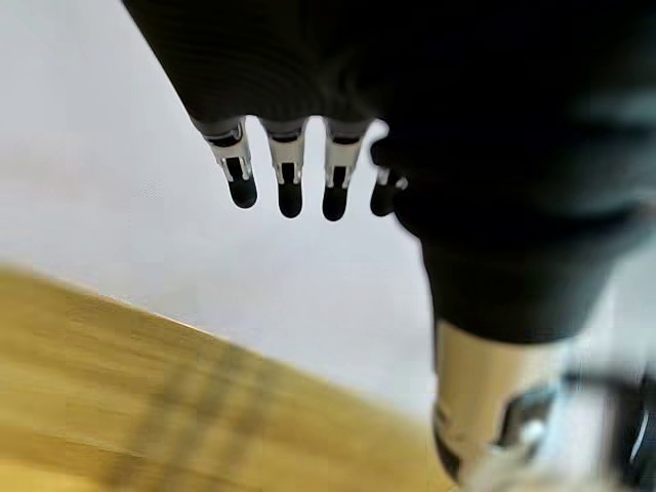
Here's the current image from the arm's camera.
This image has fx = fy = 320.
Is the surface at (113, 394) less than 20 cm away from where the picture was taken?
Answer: Yes
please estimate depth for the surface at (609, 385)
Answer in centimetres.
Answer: Approximately 24.5 cm
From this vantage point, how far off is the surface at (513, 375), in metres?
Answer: Approximately 0.063 m
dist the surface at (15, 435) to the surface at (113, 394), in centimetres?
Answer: Approximately 2.9 cm
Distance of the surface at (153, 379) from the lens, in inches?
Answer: Approximately 5.1 in
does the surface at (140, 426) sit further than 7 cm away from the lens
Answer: Yes
